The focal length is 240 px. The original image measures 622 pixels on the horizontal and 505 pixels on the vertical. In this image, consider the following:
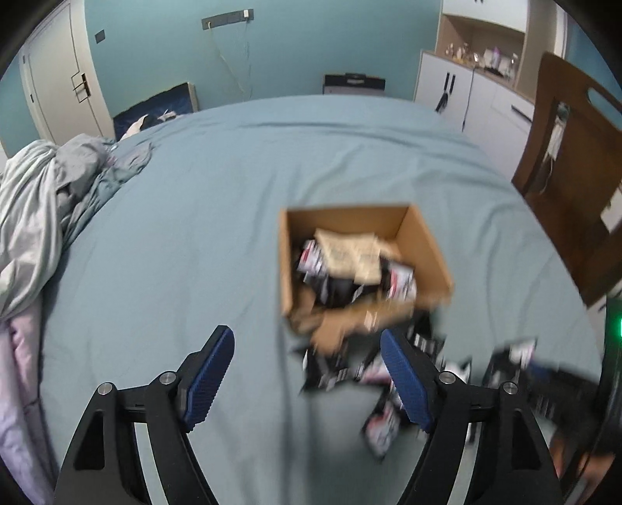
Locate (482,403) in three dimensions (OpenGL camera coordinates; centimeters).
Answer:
(6.0, -4.8, -5.6)

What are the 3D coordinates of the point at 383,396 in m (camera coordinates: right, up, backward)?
(0.078, -0.138, -0.217)

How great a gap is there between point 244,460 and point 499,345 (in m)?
0.35

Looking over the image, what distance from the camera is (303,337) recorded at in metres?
0.26

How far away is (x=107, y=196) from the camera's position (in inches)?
16.42

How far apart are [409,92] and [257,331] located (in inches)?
77.24

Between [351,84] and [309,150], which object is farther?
[351,84]

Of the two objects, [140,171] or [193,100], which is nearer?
[140,171]

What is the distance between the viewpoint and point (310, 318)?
0.21 metres

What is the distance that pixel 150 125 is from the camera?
3.435 ft

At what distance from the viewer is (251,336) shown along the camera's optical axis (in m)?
0.26

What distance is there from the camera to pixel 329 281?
23.9 cm

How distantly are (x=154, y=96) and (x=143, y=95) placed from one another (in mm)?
166

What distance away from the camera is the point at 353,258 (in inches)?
11.43

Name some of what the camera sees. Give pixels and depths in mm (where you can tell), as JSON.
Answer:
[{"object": "brown wooden chair", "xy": [564, 155]}, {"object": "open cardboard box", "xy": [424, 248], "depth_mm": 261}]

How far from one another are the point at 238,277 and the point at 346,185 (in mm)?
245

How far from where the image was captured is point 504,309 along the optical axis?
10.63 inches

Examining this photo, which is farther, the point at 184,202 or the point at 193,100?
the point at 193,100
